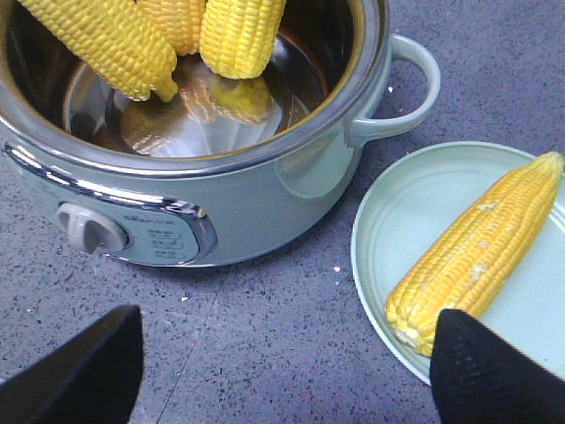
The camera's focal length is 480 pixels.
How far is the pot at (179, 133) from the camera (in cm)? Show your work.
True size: about 20.2 cm
Endpoints: (7, 133), (400, 133)
Size in the image = 400 - 7 = 393 px
Distance = focal length * true size / size in the image = 480 * 20.2 / 393 = 24.7 cm
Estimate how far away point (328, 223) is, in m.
0.373
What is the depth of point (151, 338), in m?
0.327
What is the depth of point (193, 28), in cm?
34.8
